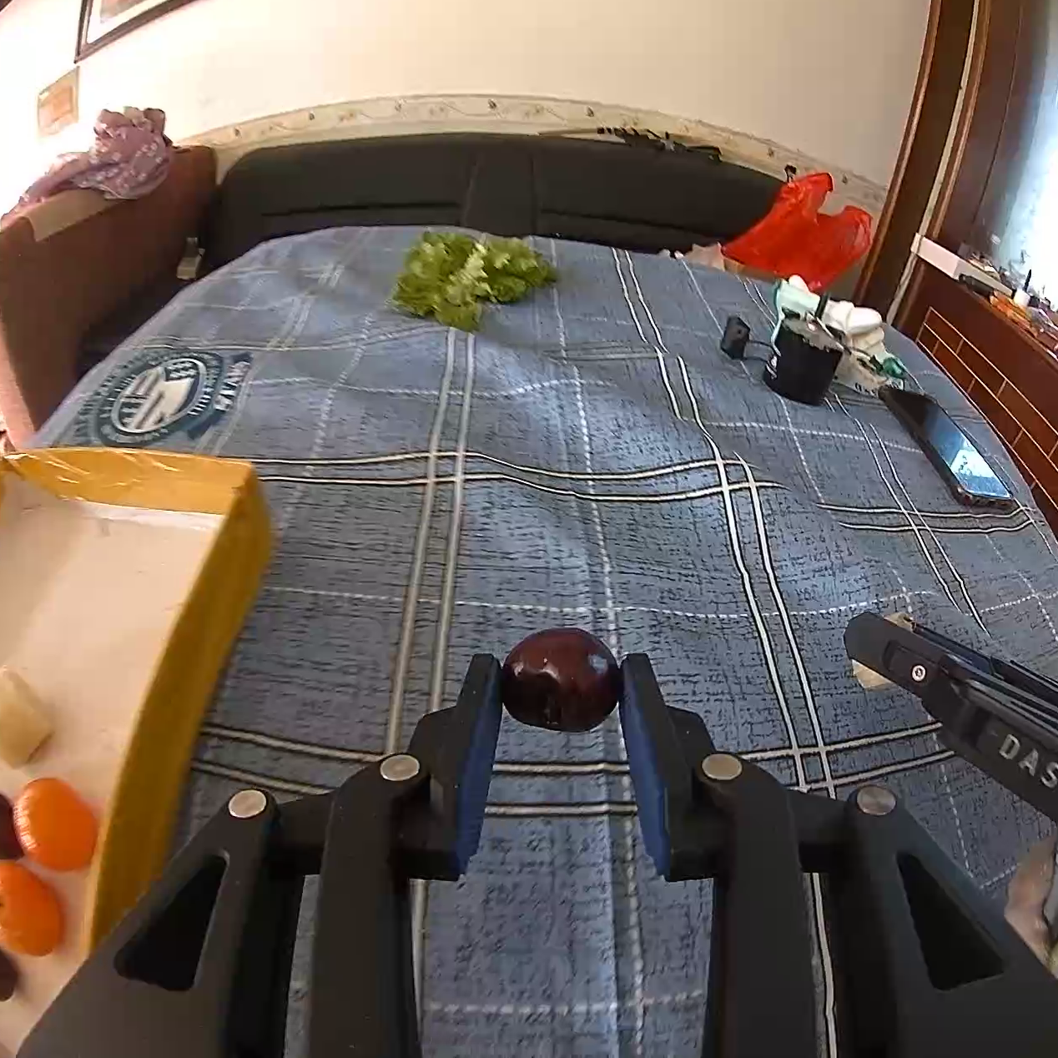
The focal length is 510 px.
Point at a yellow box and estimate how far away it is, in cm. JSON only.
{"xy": [172, 642], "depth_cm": 13.0}
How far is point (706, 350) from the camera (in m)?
0.399
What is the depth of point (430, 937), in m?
0.117
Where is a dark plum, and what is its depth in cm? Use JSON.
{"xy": [561, 679], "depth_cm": 11.6}
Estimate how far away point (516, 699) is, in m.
0.119
